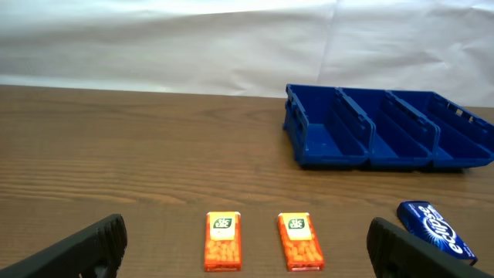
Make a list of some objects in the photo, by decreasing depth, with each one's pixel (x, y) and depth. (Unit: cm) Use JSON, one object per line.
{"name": "blue plastic bin", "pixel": [323, 126], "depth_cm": 49.0}
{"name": "blue plastic bin", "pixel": [404, 137], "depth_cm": 41.4}
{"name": "blue plastic bin", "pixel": [465, 140], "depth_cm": 39.9}
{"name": "blue gum pack", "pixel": [420, 218], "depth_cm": 28.2}
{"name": "orange tic tac box", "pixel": [302, 252], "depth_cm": 25.4}
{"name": "orange tic tac box", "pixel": [222, 251], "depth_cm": 24.9}

